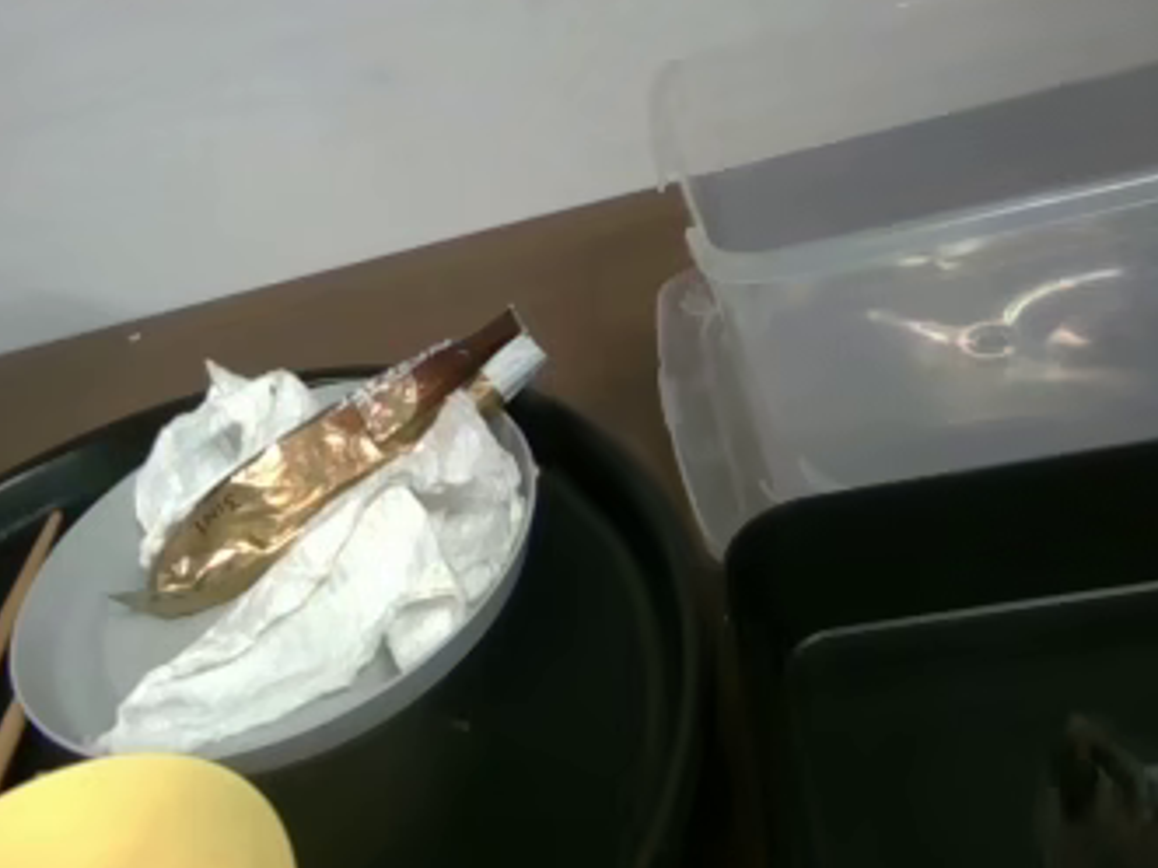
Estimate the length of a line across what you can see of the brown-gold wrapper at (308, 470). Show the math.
Real span ≈ 14.5 cm
Endpoints: (148, 608), (458, 341)
Span in the image = √((458 − 148)² + (608 − 341)²) = 409 px
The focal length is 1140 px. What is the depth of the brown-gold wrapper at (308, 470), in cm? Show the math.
Depth = focal length × real span / span in the image = 1140 × 14.5 / 409 = 40.4 cm
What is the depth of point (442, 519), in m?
0.373
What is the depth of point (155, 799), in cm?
27.8
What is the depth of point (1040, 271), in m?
0.298
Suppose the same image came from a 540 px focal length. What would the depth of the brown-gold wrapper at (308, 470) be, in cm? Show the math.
Depth = focal length × real span / span in the image = 540 × 14.5 / 409 = 19.1 cm
